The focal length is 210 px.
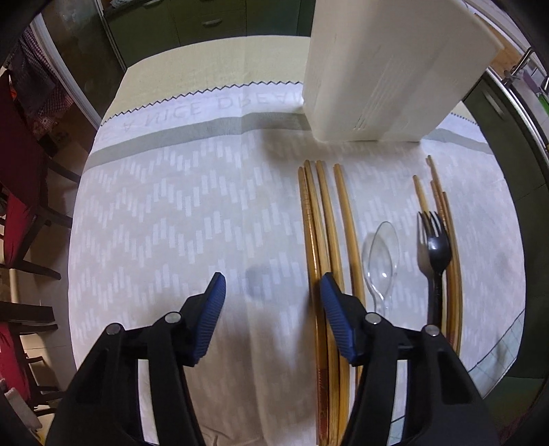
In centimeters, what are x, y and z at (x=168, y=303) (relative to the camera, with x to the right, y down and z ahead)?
(-7.1, 5.3, 12.5)

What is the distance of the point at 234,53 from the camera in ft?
0.691

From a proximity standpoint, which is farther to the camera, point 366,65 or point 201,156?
point 201,156

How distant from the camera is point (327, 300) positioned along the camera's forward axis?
0.345 ft

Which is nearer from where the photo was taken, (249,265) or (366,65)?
(366,65)

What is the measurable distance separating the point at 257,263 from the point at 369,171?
0.117 m

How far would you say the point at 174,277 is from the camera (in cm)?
13.1

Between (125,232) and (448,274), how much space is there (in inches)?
10.87

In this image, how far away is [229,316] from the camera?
12.5cm

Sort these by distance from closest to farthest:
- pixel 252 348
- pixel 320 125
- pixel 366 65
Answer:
1. pixel 366 65
2. pixel 252 348
3. pixel 320 125

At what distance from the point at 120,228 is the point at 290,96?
19.8 centimetres

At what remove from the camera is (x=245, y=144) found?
16.2 cm

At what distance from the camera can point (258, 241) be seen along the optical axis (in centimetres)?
14.0

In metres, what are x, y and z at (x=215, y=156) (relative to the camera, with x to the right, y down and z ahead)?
(-0.045, -0.055, 0.158)

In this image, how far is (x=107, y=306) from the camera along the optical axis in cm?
12.0

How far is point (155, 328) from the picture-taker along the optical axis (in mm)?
66

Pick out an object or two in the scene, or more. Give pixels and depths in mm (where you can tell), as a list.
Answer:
- clear plastic spoon [381,254]
- black plastic fork [432,244]: 133 mm
- white slotted utensil holder [388,75]: 92 mm

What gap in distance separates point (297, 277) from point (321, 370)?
69 mm
